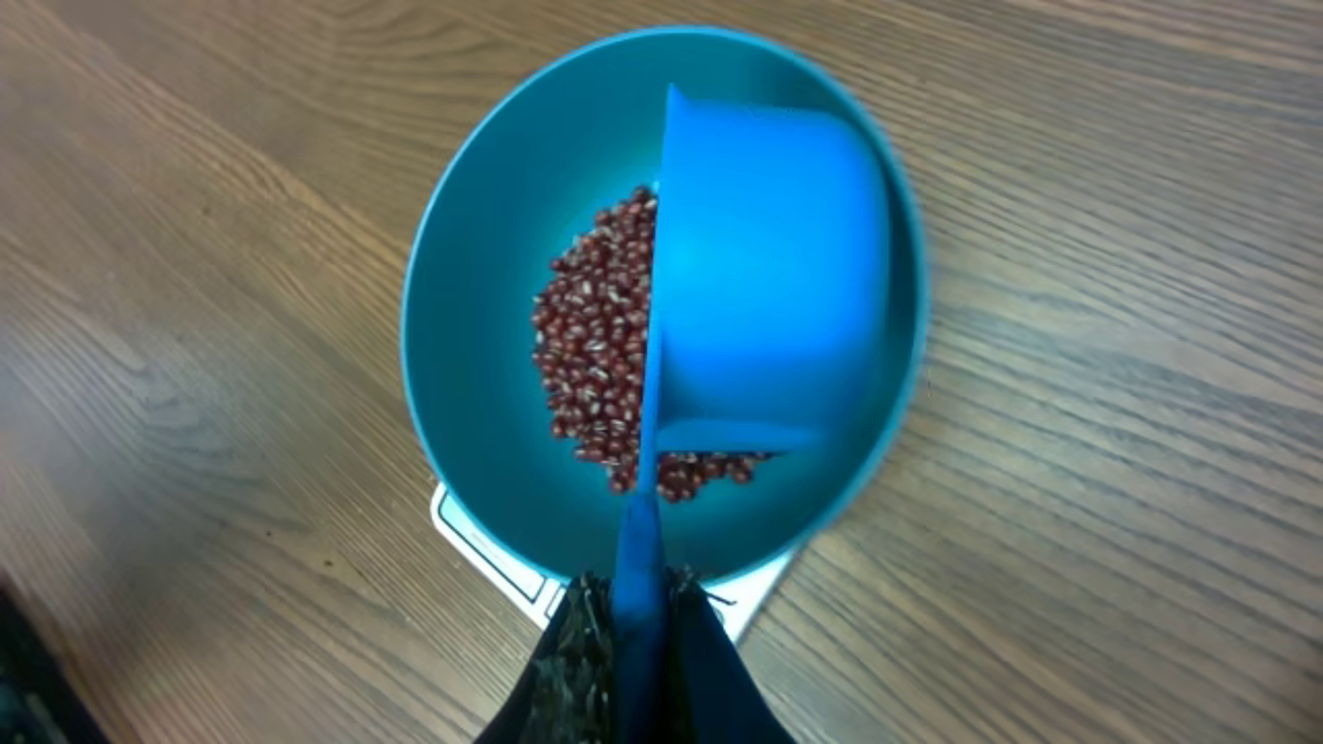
What's the physical length of the blue scoop located at (774, 226)? Roughly is fine.
It's 3 in long.
At what distance from the camera does the bowl located at (559, 153) appear? Roughly is fine.
About 10 in.
How far is it from the blue scoop located at (774, 226) over to the bowl located at (559, 153)? Roughly is fine.
Roughly 5 in in a straight line.
